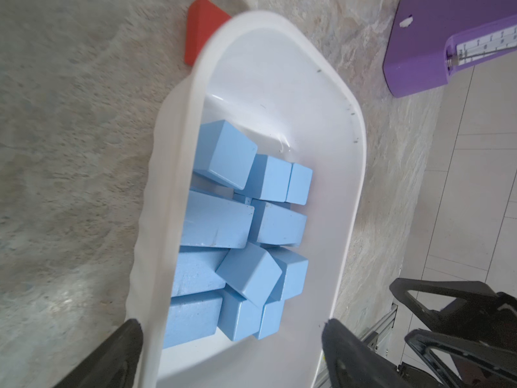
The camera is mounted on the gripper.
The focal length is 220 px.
finger-to-white bin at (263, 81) gap (centimetres): 12
